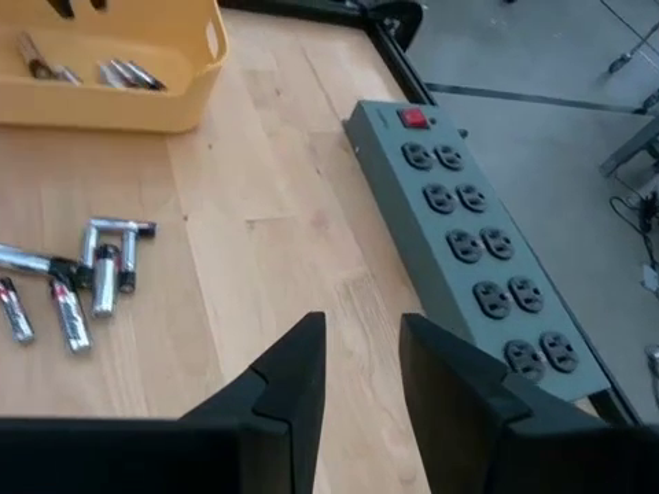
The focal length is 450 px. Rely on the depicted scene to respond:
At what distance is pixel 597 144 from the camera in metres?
2.696

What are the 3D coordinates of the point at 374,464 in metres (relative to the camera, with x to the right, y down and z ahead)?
(0.029, 0.140, 0.285)

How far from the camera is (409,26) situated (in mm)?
649

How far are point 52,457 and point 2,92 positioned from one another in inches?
13.62

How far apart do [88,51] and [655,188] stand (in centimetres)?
306.0

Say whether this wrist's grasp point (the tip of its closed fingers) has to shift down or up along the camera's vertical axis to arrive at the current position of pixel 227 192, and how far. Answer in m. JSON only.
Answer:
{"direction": "up", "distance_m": 0.064}

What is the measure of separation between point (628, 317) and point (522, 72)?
1760mm

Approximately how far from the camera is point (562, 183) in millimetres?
2289

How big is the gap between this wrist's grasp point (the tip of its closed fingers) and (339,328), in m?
0.227

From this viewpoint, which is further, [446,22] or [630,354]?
[446,22]

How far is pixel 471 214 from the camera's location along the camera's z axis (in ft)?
1.317

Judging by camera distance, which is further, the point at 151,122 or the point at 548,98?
the point at 548,98

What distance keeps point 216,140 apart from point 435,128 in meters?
0.222

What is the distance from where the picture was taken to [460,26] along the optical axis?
9.710ft

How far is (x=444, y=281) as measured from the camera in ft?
1.141

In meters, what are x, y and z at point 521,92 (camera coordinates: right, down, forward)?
(1.163, -0.938, 2.715)

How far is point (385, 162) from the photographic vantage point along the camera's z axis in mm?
409

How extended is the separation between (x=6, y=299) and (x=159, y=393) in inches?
4.10

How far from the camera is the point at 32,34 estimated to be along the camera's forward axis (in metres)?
0.377

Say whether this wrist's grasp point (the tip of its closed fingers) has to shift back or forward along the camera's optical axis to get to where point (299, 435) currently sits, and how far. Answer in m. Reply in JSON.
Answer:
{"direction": "back", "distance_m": 0.045}

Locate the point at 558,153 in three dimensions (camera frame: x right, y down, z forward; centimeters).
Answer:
(125.3, -51.5, 245.1)

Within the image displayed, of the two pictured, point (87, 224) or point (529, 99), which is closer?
point (87, 224)

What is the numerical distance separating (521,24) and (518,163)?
1.803 metres

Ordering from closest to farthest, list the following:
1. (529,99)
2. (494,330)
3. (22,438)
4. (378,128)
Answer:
(22,438)
(494,330)
(378,128)
(529,99)

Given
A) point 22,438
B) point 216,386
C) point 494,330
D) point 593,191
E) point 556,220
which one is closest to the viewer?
point 22,438

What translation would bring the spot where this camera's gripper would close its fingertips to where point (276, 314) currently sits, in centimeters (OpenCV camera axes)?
(-4.7, 3.0, 21.1)

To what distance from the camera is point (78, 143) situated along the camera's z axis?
340 millimetres
